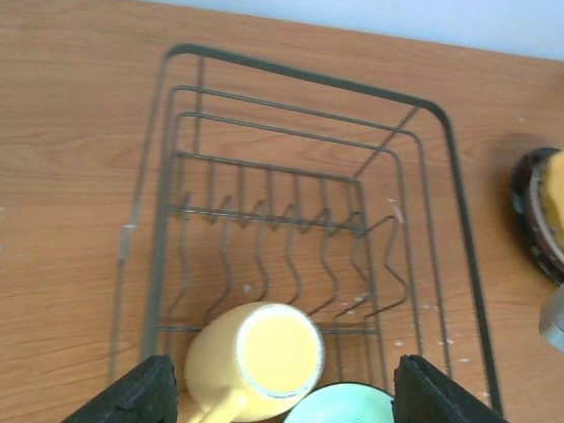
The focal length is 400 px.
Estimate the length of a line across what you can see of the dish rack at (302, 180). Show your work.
Real size ≈ 29.6 cm
Edges: (120, 236), (469, 222)
Size in the image = √((469 - 120)² + (236 - 222)²) = 349 px
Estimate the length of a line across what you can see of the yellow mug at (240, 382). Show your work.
Real size ≈ 6.9 cm
Edges: (210, 324), (259, 419)
Size in the image = √((259 - 210)² + (419 - 324)²) = 107 px
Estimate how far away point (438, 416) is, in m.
0.07
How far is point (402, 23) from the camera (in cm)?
56.5
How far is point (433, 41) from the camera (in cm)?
60.8
